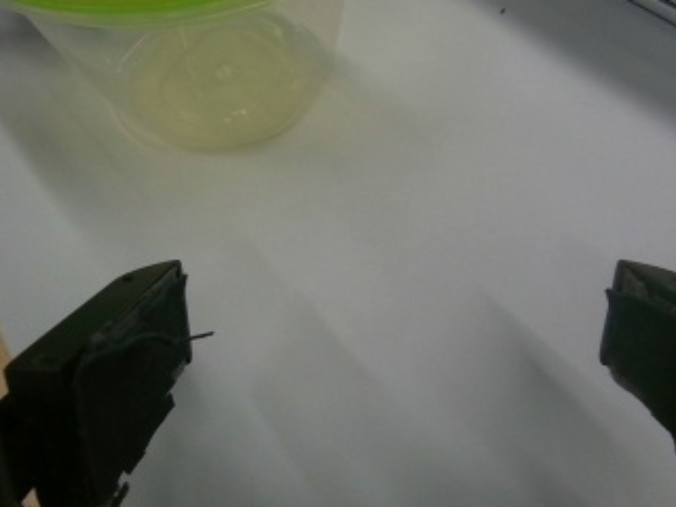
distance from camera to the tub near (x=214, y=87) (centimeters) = 17
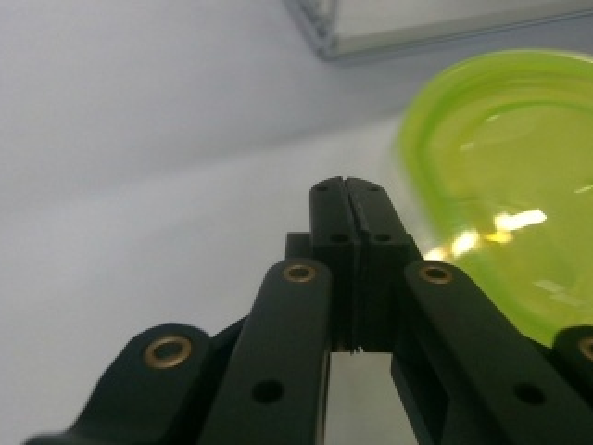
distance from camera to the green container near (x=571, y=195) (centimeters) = 17
